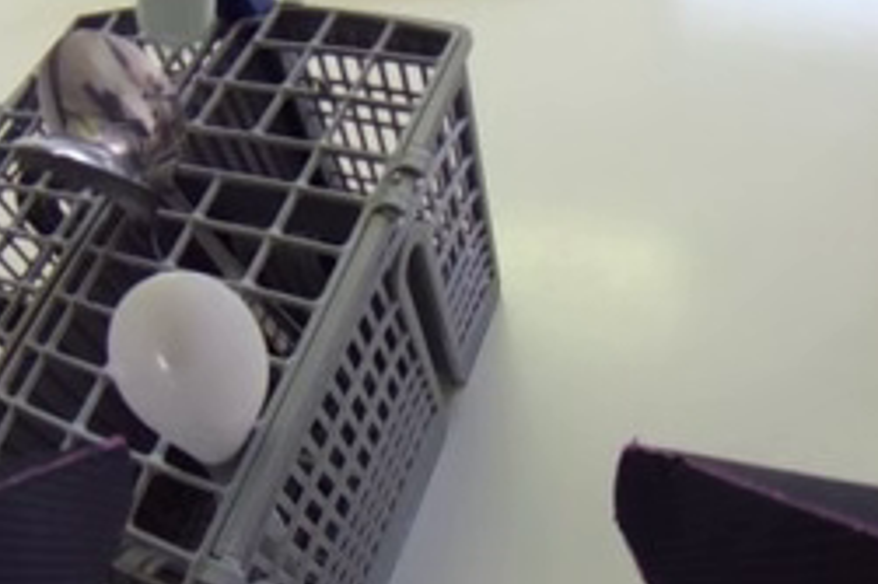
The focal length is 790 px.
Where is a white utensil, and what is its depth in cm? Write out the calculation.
Position in the image: (183, 365)
Opposite edges: (128, 294), (254, 420)
Size in pixels = √((254 - 128)² + (420 - 294)²) = 178 px
True size ≈ 3.2 cm
Distance = focal length × true size / size in pixels = 790 × 3.2 / 178 = 14.2 cm
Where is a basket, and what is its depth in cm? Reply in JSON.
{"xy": [323, 215], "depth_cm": 18.4}
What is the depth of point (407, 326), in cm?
21.2
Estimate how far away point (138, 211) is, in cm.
18.7
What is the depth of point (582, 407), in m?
0.263
